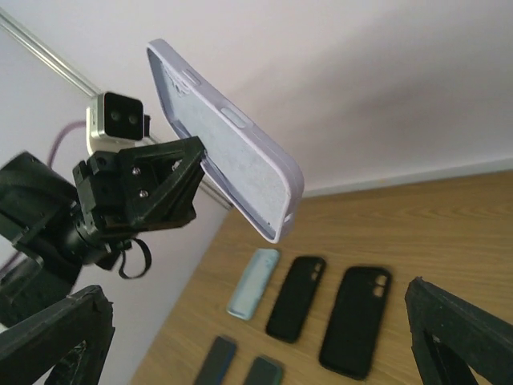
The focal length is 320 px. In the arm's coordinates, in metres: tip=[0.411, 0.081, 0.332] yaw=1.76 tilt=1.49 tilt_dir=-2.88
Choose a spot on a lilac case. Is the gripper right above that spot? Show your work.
Lilac case: at (259, 176)
Where the gripper would land: below the image
Offset right in the image ≈ -0.005 m
Offset up in the image ≈ 0.092 m
Image right, in the arm's axes = (cos(yaw), sin(yaw)) = (cos(1.76), sin(1.76)) = (-0.188, 0.982)
Image up, in the arm's axes = (-sin(yaw), cos(yaw)) = (-0.982, -0.188)
Move = offset right × image right + offset up × image up = -0.005 × (-0.188, 0.982) + 0.092 × (-0.982, -0.188) = (-0.089, -0.022) m
Target = tip + move = (0.411, 0.081) + (-0.089, -0.022) = (0.322, 0.059) m
Distance to move = √((-0.089)² + (-0.022)²) = 0.092 m
Lined up (within 0.02 m)? 0.092 ≥ 0.02, so no
